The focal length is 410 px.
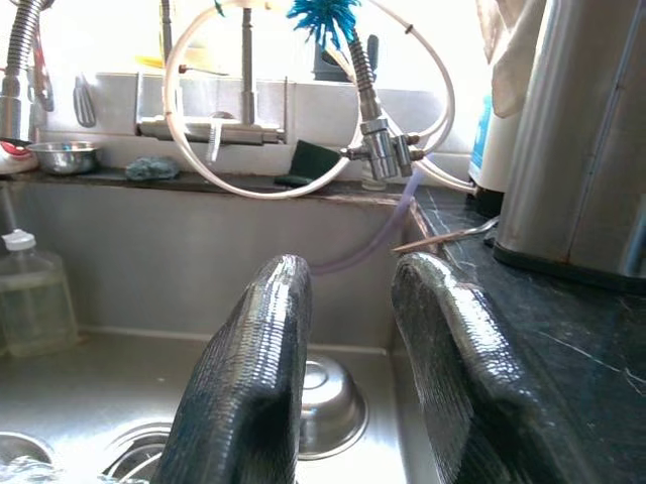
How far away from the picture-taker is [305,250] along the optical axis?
534 millimetres

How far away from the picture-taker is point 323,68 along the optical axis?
548mm

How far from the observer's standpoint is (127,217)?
54.2 centimetres

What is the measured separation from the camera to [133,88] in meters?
0.522

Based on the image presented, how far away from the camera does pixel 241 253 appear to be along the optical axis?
1.783ft

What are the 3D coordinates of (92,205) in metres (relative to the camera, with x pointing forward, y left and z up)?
(0.539, 0.313, 0.047)

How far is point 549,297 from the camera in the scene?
0.881ft

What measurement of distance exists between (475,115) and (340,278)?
0.266m

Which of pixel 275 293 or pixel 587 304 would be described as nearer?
pixel 275 293

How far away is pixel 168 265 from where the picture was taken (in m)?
0.558

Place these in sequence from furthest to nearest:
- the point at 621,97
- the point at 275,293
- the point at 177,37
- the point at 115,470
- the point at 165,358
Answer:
the point at 165,358 → the point at 177,37 → the point at 115,470 → the point at 621,97 → the point at 275,293

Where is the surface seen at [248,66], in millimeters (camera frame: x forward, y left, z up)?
(481, 93, 207)

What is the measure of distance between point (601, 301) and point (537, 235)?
62mm

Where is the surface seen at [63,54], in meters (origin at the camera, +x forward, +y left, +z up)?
(0.521, 0.340, 0.239)

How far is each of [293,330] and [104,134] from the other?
1.914 ft

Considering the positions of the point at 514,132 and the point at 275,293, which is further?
the point at 514,132

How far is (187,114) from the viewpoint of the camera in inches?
20.77

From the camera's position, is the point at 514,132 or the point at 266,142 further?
the point at 266,142

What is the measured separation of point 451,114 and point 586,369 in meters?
0.262

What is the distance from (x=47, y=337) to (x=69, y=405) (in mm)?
124

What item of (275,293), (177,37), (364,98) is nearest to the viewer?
(275,293)

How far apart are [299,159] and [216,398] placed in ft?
1.668

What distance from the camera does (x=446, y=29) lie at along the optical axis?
1.643ft
